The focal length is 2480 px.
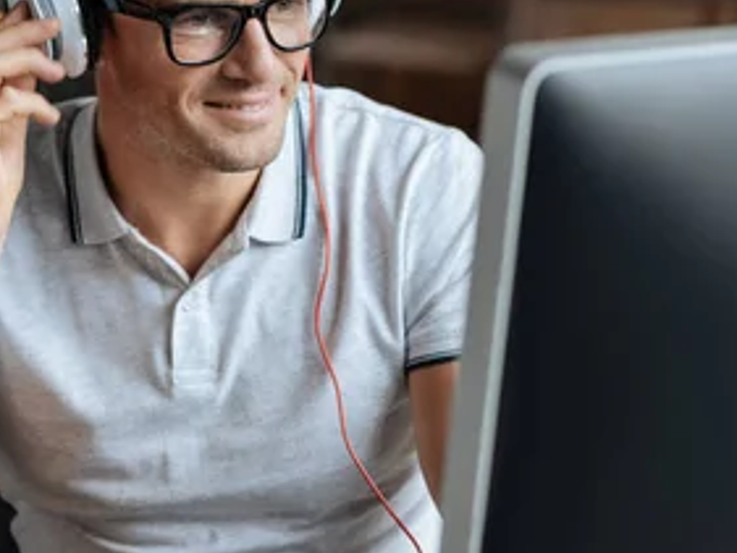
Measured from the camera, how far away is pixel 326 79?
2.97 meters

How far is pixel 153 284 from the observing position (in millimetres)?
1902

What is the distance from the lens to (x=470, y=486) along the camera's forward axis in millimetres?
1070

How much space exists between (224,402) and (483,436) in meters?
0.83

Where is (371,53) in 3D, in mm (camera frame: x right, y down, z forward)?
(3, -266, 2981)

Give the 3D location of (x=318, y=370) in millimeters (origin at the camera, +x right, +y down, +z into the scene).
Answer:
(-38, 72, 1890)

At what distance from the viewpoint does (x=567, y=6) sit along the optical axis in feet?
9.90

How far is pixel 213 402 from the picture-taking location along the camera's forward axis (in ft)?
6.16

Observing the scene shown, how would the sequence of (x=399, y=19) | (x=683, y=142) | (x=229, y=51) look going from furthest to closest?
(x=399, y=19), (x=229, y=51), (x=683, y=142)

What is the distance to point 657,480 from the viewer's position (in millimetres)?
1125

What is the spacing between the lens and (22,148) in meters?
1.81

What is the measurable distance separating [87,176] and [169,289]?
111 mm

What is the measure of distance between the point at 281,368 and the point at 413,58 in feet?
3.76

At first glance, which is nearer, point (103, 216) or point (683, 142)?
point (683, 142)

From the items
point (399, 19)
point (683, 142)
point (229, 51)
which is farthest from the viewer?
point (399, 19)

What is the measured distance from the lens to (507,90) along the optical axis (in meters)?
1.03

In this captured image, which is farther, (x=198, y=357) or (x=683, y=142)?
(x=198, y=357)

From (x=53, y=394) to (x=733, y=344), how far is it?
85cm

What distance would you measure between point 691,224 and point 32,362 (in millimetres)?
880

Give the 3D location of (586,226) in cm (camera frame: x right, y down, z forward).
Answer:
(9, -2, 107)

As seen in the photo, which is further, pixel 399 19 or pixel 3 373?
pixel 399 19

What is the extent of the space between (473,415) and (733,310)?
5.4 inches

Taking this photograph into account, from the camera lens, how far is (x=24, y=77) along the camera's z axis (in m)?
1.80
